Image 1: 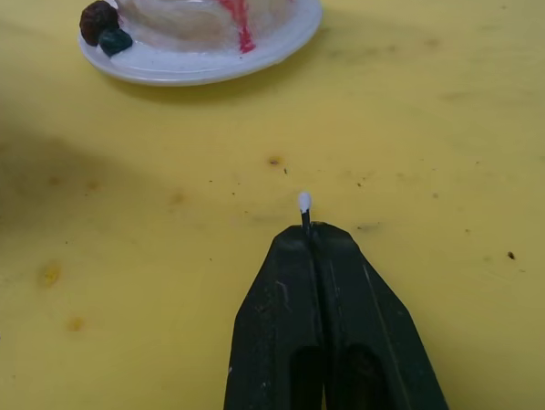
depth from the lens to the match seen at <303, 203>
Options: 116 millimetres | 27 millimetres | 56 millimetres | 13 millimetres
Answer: 116 millimetres
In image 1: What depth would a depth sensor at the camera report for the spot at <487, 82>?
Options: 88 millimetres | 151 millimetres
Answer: 151 millimetres
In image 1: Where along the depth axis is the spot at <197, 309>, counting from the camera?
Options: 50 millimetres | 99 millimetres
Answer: 99 millimetres
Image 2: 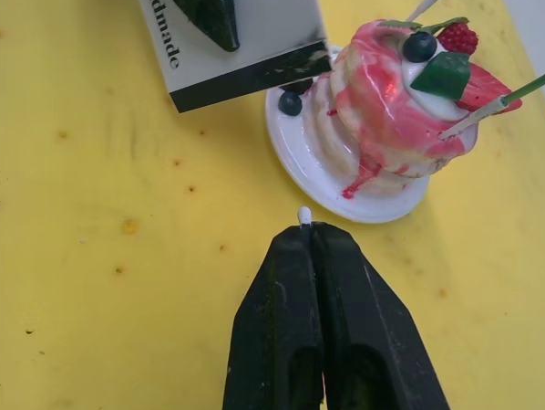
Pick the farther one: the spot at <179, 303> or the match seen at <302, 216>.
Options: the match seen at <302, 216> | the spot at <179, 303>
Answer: the spot at <179, 303>
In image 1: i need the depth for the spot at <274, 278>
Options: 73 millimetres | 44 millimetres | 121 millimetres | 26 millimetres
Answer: 73 millimetres
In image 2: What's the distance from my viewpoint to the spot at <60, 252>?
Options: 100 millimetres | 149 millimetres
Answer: 149 millimetres
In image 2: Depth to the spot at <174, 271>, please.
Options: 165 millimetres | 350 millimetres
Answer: 165 millimetres
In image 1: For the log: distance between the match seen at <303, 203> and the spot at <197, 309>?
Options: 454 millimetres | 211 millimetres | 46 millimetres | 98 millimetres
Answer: 46 millimetres
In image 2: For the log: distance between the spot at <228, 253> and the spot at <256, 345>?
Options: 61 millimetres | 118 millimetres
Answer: 118 millimetres
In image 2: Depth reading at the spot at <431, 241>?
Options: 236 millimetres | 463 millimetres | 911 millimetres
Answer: 236 millimetres
